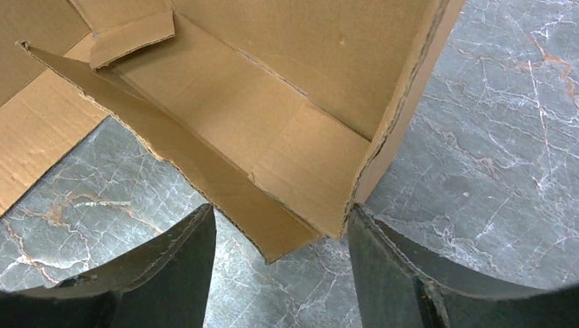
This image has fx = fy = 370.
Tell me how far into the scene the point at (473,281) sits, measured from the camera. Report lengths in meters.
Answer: approximately 0.072 meters
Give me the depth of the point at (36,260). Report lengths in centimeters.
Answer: approximately 19.9 centimeters
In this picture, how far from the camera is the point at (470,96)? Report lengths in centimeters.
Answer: approximately 21.9 centimeters
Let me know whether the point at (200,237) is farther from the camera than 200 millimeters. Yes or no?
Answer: no
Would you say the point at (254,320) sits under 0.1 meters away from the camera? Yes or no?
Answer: no
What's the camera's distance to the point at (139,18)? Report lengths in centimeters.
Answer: approximately 24.3 centimeters
